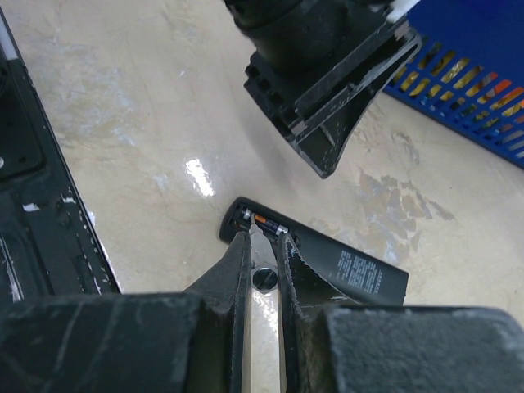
How far forward must the end effector still travel before its fingertips draw level with the battery at (x=268, y=225)? Report lengths in centimeters.
8.9

How far to the side of the end effector does the battery at (x=268, y=225) lie? Report lengths in centimeters.
right: 0.1

